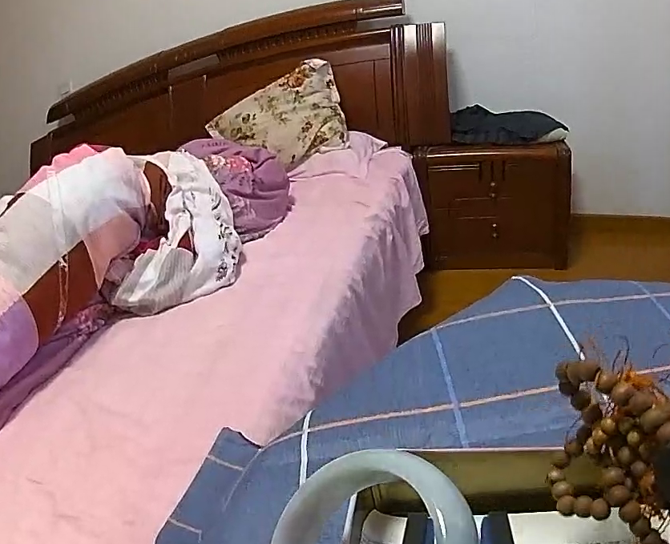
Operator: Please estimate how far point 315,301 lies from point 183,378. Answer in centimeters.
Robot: 25 centimetres
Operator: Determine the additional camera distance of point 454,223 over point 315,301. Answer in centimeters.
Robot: 91 centimetres
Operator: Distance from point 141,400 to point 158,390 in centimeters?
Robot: 3 centimetres
